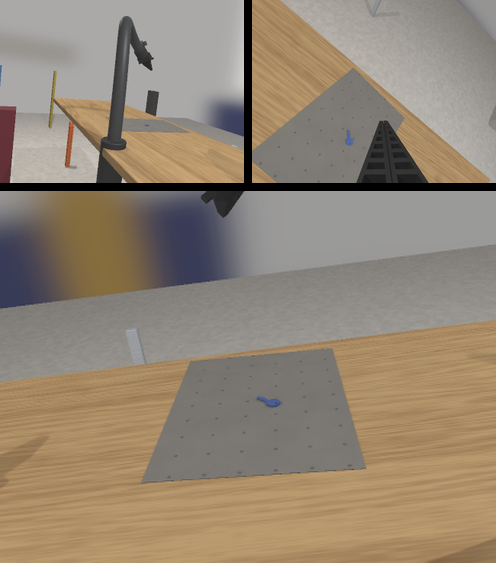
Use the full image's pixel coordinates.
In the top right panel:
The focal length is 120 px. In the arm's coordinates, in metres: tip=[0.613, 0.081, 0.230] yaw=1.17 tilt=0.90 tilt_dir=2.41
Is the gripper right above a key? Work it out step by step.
Key: pixel (349, 139)
Spot straight below the gripper: (342, 131)
Offset right in the picture ~ 0.024 m
Offset up in the picture ~ -0.025 m
Picture right, in the arm's axes = (cos(yaw), sin(yaw)) = (cos(1.17), sin(1.17)) = (0.390, 0.921)
Picture up, in the arm's axes = (-sin(yaw), cos(yaw)) = (-0.921, 0.390)
Move = offset right * picture right + offset up * picture up = 0.024 * (0.390, 0.921) + (-0.025) * (-0.921, 0.390) = (0.032, 0.012) m
Goal = tip + move = (0.613, 0.081) + (0.032, 0.012) = (0.645, 0.093) m
Length of the move = sqrt(0.032**2 + 0.012**2) = 0.034 m
Lined up (within 0.02 m)? 0.034 >= 0.02, so no
